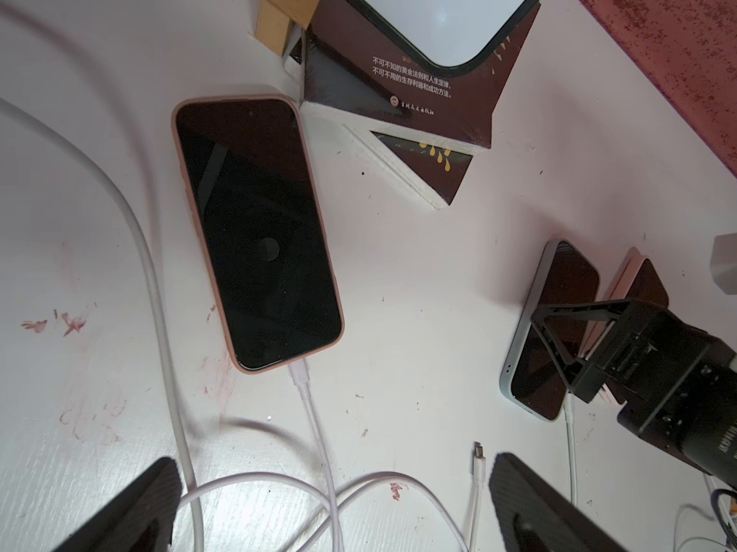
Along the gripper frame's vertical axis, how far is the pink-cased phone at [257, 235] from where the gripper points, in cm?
2.6 cm up.
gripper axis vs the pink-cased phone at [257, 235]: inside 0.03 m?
No.
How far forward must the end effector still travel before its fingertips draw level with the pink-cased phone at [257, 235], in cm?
12.3 cm.
